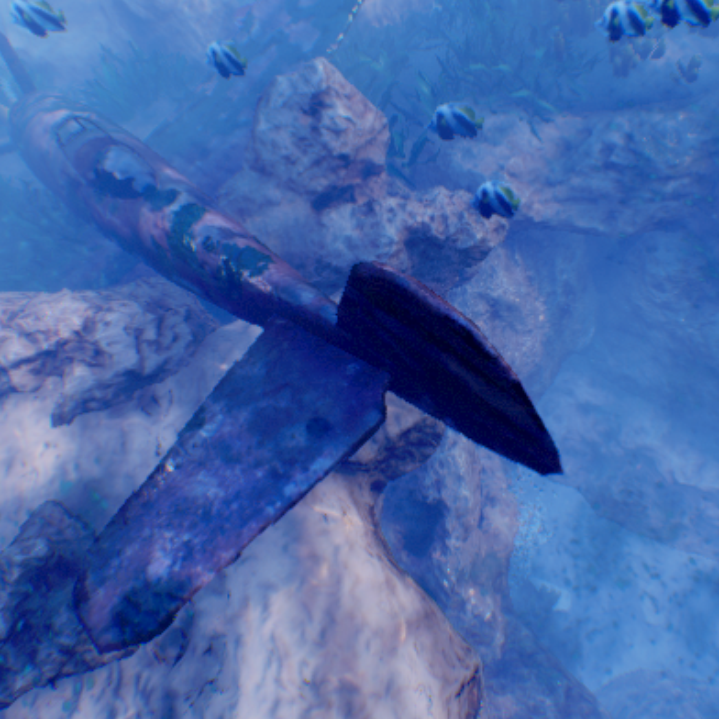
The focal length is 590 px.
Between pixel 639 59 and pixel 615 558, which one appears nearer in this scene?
pixel 639 59

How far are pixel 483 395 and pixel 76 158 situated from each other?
6860 mm

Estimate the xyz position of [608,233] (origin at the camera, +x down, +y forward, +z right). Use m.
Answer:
(-2.15, 9.36, 4.24)

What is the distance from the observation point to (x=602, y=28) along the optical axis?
18.2ft

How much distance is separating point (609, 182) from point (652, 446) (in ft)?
19.2

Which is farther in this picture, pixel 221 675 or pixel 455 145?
pixel 455 145

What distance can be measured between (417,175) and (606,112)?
11.5ft

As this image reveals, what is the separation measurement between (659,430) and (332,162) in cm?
898

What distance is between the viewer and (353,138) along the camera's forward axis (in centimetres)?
717

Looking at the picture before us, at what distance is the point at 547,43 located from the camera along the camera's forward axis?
9.59 meters

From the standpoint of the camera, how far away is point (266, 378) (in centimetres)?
494

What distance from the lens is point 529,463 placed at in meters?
4.03

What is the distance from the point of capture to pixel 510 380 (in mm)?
3113

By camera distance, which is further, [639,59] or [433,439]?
[639,59]

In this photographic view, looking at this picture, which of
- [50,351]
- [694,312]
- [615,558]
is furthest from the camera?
[615,558]

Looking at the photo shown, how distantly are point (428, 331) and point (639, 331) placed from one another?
385 inches

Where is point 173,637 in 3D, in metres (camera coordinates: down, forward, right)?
(2.32, 5.47, -1.52)

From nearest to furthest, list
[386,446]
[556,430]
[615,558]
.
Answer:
[386,446], [556,430], [615,558]

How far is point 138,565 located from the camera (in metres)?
4.28

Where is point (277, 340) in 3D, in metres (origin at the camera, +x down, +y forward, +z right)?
(-0.19, 5.18, -0.67)

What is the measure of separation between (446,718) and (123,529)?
2.87m

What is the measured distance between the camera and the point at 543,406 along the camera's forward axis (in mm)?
12875

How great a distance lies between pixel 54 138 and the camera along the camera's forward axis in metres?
8.60
